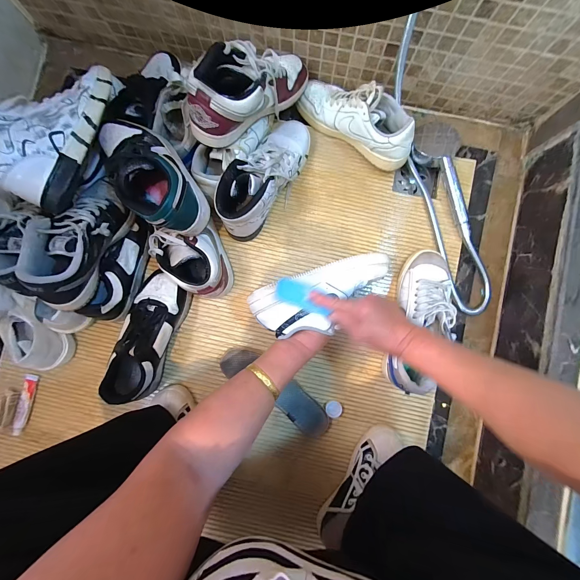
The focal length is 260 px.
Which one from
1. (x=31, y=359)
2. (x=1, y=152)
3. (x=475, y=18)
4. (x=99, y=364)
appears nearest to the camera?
(x=1, y=152)

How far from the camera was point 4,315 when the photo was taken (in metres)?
0.49

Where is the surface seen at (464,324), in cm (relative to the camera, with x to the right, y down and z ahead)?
(38.1, 7.6, 56.6)

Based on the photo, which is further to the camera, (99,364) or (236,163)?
(99,364)

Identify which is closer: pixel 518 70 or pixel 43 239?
pixel 43 239

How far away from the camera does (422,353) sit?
323mm

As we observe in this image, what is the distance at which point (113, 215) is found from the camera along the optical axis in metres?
0.46

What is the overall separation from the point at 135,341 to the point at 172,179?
0.29 m

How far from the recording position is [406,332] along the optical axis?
0.34 metres

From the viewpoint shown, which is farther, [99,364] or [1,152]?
[99,364]

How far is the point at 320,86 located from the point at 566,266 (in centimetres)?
58.6

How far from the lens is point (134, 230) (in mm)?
518

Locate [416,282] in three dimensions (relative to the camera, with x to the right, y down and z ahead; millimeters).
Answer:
(245, -15, 501)

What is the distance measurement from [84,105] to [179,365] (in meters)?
0.49

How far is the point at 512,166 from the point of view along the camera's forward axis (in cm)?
59.5

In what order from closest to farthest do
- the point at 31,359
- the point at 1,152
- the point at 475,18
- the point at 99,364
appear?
1. the point at 1,152
2. the point at 475,18
3. the point at 31,359
4. the point at 99,364

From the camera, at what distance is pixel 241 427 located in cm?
33.2

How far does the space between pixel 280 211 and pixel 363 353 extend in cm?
35.3

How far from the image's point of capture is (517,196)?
0.59 m

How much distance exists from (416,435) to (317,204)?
0.54 metres

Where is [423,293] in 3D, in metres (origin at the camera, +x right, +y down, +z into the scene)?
(0.251, 0.006, 0.488)

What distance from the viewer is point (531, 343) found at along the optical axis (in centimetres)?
48.0

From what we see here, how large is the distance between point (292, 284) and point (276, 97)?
360 mm
